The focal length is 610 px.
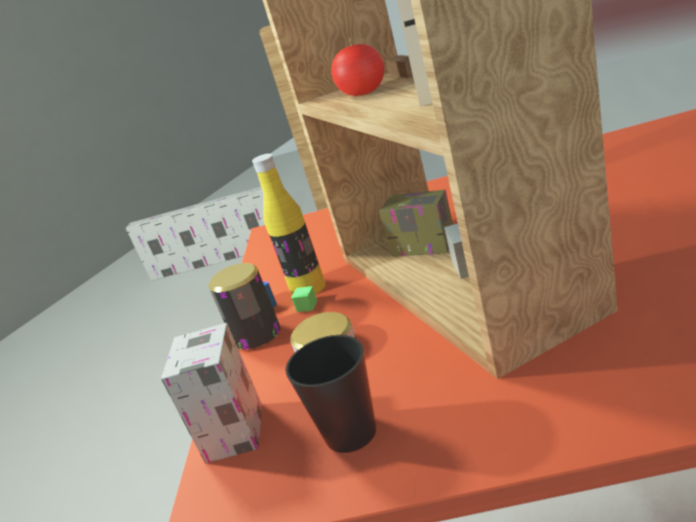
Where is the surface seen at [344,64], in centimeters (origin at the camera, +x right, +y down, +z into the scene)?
(-0.5, -26.1, 80.6)

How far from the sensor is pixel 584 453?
56.6cm

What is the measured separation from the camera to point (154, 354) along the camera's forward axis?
2827mm

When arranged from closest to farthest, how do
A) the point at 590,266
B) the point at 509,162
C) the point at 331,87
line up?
the point at 509,162 → the point at 590,266 → the point at 331,87

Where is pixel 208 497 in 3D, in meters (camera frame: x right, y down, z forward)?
(-0.150, 0.253, 0.646)

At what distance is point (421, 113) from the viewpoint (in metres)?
0.682

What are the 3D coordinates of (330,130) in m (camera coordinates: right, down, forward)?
(-0.027, -0.205, 0.947)

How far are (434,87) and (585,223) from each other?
248mm

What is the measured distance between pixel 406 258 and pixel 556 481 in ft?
1.541

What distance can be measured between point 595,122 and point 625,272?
0.259 metres

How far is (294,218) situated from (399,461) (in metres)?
0.425

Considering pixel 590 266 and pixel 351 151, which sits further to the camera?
pixel 351 151

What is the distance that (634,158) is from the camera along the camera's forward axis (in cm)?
109.7

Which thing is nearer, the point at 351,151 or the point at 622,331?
the point at 622,331

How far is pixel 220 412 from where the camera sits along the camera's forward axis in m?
0.663

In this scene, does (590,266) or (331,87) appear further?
(331,87)

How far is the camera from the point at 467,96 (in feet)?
1.817

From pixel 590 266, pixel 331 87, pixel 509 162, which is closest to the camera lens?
pixel 509 162

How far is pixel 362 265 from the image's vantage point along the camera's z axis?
0.987 metres

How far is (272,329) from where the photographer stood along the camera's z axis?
0.879 meters

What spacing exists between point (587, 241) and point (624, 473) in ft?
0.815

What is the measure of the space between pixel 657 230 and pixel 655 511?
37.40 inches

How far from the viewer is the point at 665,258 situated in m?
0.801
